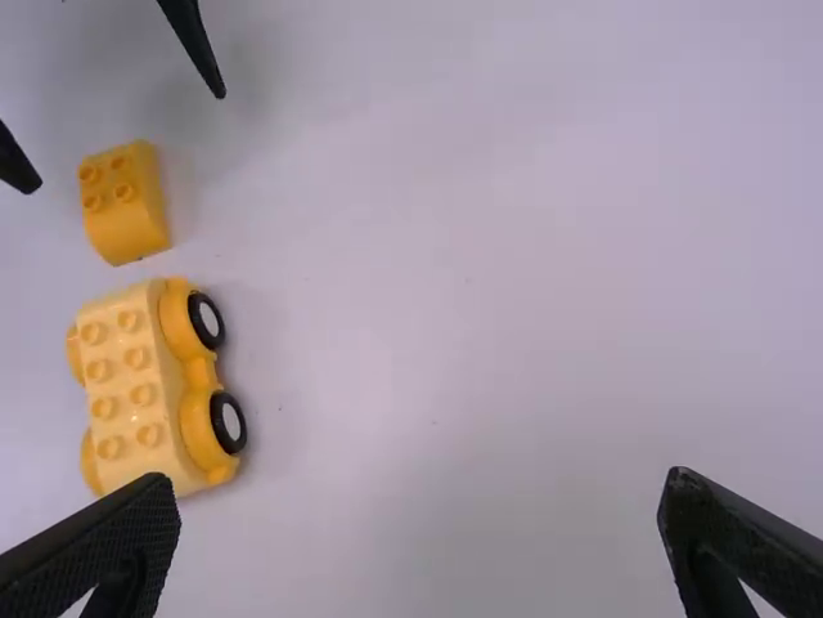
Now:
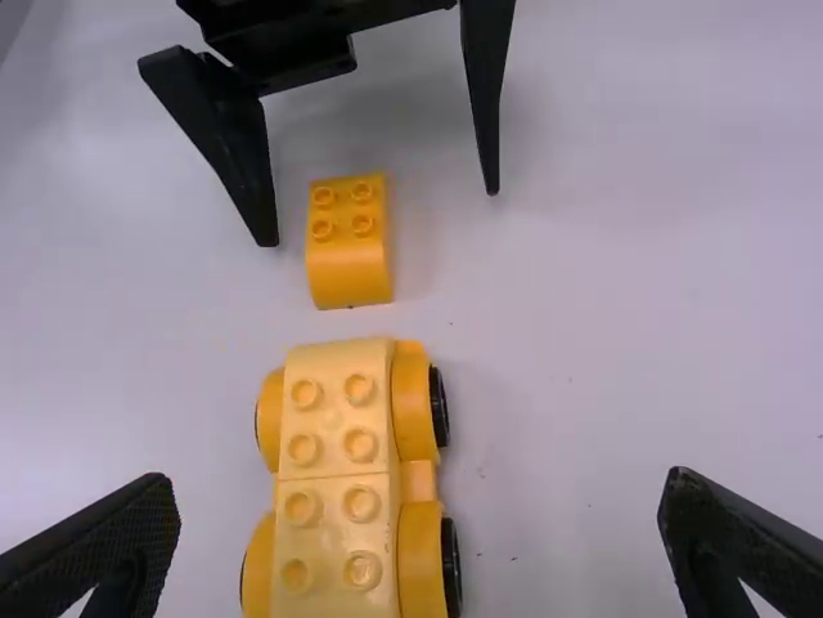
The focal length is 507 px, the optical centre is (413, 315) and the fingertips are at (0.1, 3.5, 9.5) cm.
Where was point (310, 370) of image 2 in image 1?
[93, 316]
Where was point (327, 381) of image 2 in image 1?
[106, 321]
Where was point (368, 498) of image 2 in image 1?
[147, 390]
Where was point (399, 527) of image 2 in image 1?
[180, 404]
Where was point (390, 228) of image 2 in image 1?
[155, 188]
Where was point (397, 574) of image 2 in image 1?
[180, 433]
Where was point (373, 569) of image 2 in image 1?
[157, 432]
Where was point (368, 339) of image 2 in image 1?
[138, 284]
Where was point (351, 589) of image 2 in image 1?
[144, 447]
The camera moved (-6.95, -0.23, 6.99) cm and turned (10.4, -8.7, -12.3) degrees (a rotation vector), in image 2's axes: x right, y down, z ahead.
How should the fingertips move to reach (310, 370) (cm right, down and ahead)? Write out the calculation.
In image 1: (93, 316)
Lens distortion: small
Without the rotation = (93, 316) rotated by (-10.4, 8.7, 12.3) degrees = (187, 349)
Parallax in x = 187 - 310 = -123 px
Pixels from centre = 187 - 413 = -226 px
Depth = (focal length * move right - pixels from centre * move ahead) / parallax = (507 * (-6.95) - (-226) * 6.99) / (-123) = (-3523.65 - (-1579.74)) / (-123) = -1943.91 / (-123) = 15.8 cm
Right of the camera = (x - centre x) * depth / focal length = (310 - 413) * 15.8 / 507 = -3.2 cm
Down from the camera = (y - centre y) * depth / focal length = (370 - 315) * 15.8 / 507 = 1.7 cm
Offset = (right, down, depth) - fingertips = (-3.2, 1.7, 15.8) - (0.1, 3.5, 9.5) = (-3.3, -1.8, 6.3) cm
Is that point where the fingertips would close? no
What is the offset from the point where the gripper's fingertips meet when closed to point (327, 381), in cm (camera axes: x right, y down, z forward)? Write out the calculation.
In image 1: (106, 321)
Lens distortion: small
Without the rotation = (106, 321) rotated by (-10.4, 8.7, 12.3) degrees = (197, 356)
Parallax in x = 197 - 327 = -130 px
Pixels from centre = 197 - 413 = -216 px
Depth = (focal length * move right - pixels from centre * move ahead) / parallax = (507 * (-6.95) - (-216) * 6.99) / (-130) = (-3523.65 - (-1509.84)) / (-130) = -2013.81 / (-130) = 15.5 cm
Right of the camera = (x - centre x) * depth / focal length = (327 - 413) * 15.5 / 507 = -2.6 cm
Down from the camera = (y - centre y) * depth / focal length = (381 - 315) * 15.5 / 507 = 2.0 cm
Offset = (right, down, depth) - fingertips = (-2.6, 2.0, 15.5) - (0.1, 3.5, 9.5) = (-2.7, -1.5, 6.0) cm
Is that point where the fingertips would close? no
